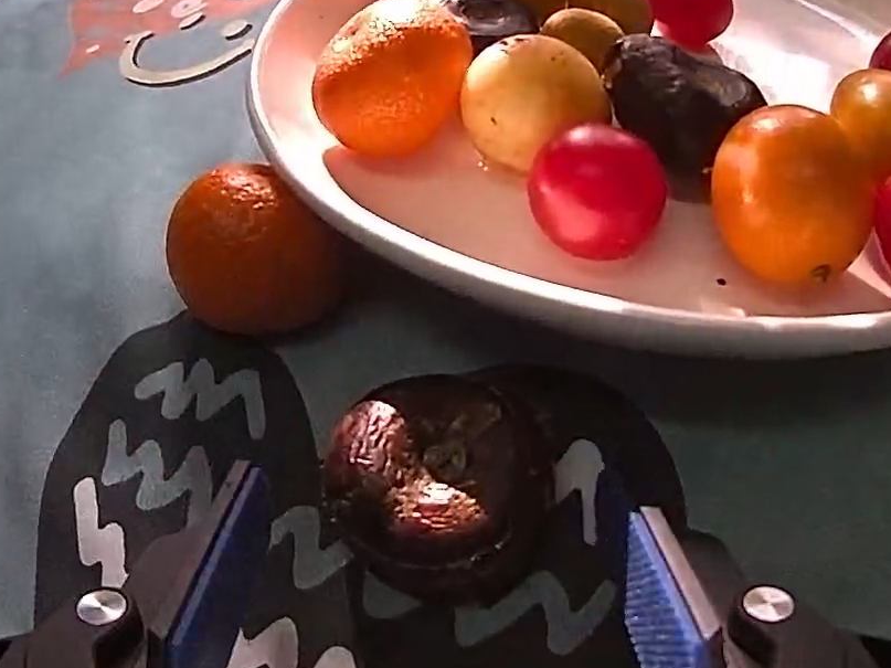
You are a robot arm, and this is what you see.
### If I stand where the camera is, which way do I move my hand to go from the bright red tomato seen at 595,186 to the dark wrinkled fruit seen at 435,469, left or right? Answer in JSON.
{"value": "left"}

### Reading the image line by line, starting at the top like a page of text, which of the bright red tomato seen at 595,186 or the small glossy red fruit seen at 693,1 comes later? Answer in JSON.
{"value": "the bright red tomato"}

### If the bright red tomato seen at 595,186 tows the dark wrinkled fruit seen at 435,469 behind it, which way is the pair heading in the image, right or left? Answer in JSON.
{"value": "right"}

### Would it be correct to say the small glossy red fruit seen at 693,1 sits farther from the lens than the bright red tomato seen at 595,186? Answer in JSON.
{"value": "yes"}

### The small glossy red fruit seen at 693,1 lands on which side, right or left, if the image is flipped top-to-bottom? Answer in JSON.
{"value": "right"}

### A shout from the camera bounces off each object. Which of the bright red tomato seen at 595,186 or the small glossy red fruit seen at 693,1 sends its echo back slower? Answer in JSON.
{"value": "the small glossy red fruit"}

